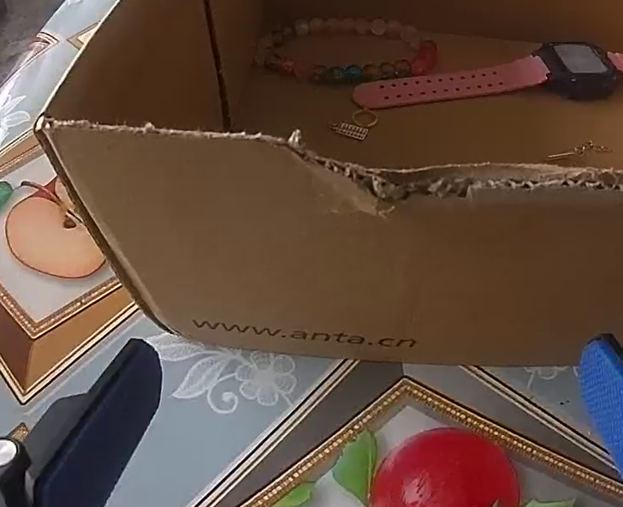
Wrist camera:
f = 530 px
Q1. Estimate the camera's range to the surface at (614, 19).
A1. 26.5 centimeters

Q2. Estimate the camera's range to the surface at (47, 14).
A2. 127.7 centimeters

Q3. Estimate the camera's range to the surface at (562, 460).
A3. 16.5 centimeters

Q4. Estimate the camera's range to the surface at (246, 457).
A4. 17.5 centimeters

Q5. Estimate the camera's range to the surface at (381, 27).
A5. 29.6 centimeters

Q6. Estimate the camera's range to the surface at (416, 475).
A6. 16.7 centimeters

